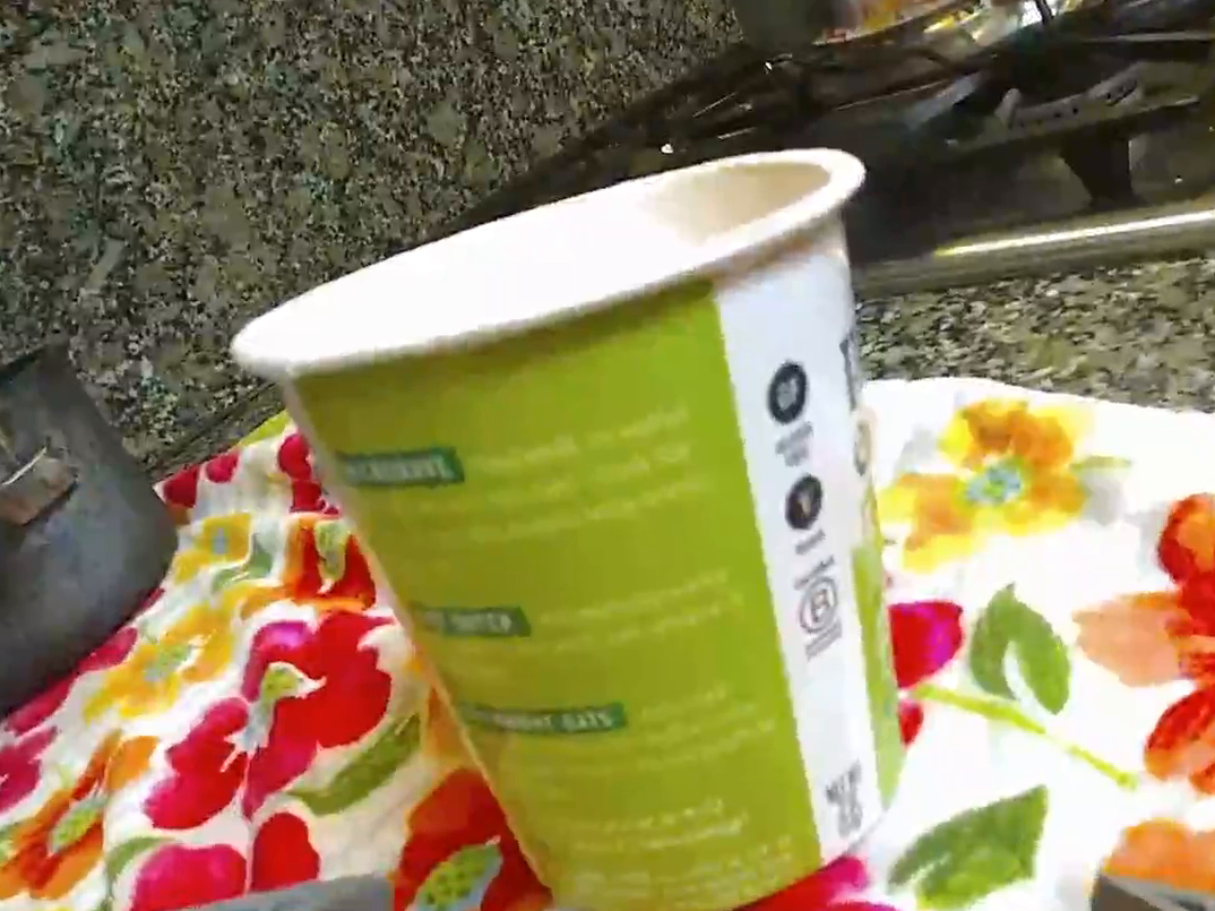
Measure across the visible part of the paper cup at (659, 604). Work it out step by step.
Real size ≈ 11.9 cm
Edges: (531, 210), (755, 899)
Apparent size = √((755 − 531)² + (899 − 210)²) = 724 px
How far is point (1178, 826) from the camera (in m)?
0.149
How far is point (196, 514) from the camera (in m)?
0.456
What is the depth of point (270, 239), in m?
0.636
